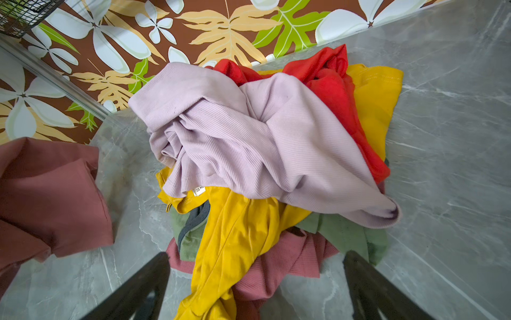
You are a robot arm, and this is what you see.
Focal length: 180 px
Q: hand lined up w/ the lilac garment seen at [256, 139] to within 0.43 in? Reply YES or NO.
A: NO
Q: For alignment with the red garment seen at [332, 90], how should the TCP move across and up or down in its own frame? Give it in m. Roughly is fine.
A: right by 0.10 m and up by 0.06 m
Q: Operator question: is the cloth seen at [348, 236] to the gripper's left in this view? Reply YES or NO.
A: NO
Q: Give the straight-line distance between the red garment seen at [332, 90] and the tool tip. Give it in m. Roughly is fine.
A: 0.21 m
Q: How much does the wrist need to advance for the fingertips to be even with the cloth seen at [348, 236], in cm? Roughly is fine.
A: 8 cm
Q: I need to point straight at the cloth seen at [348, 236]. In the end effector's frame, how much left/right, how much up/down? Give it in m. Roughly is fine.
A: right by 0.10 m and down by 0.07 m
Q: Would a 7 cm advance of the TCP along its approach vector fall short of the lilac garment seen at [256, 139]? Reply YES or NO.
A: YES
